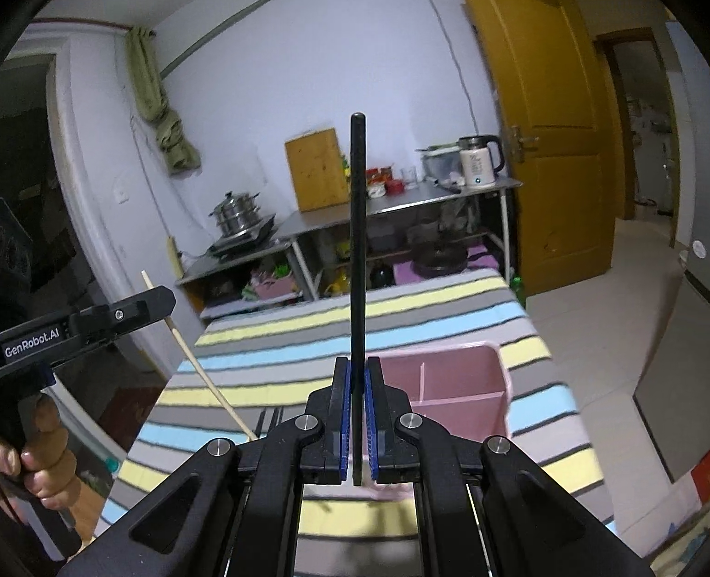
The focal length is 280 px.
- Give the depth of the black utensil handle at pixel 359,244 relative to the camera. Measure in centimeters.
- about 9.0 cm
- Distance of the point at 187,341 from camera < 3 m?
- yes
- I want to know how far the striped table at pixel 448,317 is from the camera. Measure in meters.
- about 0.501 m
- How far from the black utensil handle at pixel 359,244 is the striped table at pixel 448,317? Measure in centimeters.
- about 45.0 cm
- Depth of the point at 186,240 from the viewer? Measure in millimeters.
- about 1504 mm
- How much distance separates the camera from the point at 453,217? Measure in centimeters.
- about 150.0 cm
